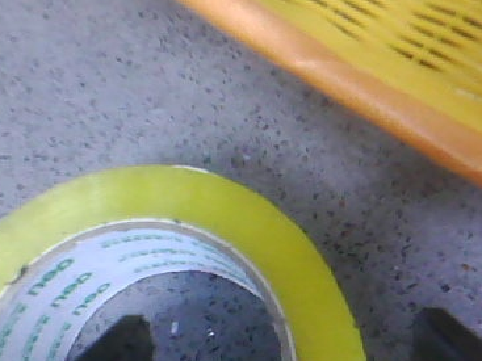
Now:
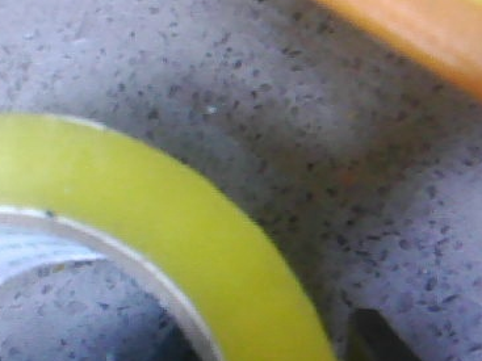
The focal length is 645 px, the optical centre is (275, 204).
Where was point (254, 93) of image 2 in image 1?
[276, 146]
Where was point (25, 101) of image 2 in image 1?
[118, 151]
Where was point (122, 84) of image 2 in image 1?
[185, 140]
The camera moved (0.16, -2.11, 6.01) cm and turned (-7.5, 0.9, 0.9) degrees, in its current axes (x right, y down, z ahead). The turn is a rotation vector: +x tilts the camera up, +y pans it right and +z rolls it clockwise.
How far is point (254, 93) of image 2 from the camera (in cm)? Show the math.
Match in image 1: (276, 146)
Lens distortion: small
With the camera's turn undone = (276, 146) rotated by (7.5, -0.9, -0.9) degrees = (264, 59)
Disparity in y = 59 - 93 = -34 px
Pixels from centre = 59 - 204 = -145 px
Depth = (focal length * move down - pixels from centre * move ahead) / disparity = (645 * (-2.11) - (-145) * 6.01) / (-34) = (-1360.95 - (-871.45)) / (-34) = -489.5 / (-34) = 14.4 cm
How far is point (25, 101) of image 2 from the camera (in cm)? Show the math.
Match in image 1: (118, 151)
Lens distortion: small
With the camera's turn undone = (118, 151) rotated by (7.5, -0.9, -0.9) degrees = (103, 67)
Disparity in x = 103 - 25 = 78 px
Pixels from centre = 103 - 275 = -172 px
Depth = (focal length * move right - pixels from centre * move ahead) / disparity = (645 * 0.16 - (-172) * 6.01) / 78 = (103.2 - (-1033.72)) / 78 = 1136.92 / 78 = 14.6 cm
